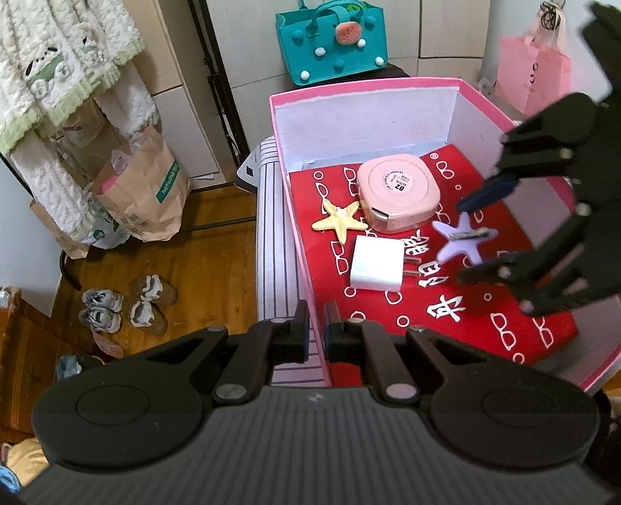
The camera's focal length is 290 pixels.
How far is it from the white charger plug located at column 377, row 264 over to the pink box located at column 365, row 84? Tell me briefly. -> I get 16.8 cm.
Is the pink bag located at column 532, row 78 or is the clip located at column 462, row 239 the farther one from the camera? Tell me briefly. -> Looks like the pink bag.
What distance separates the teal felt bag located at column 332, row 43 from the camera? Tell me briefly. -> 65.0 cm from the camera.
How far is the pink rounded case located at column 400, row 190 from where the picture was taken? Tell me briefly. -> I'd say 24.8 cm.
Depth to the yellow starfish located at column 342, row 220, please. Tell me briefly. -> It's 25.8 cm away.
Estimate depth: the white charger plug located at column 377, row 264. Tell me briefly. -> Depth: 22.2 cm.
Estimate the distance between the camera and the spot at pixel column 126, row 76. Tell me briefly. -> Approximately 70.7 cm.
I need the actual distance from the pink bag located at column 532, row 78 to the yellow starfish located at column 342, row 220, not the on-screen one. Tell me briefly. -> Around 95.7 cm.
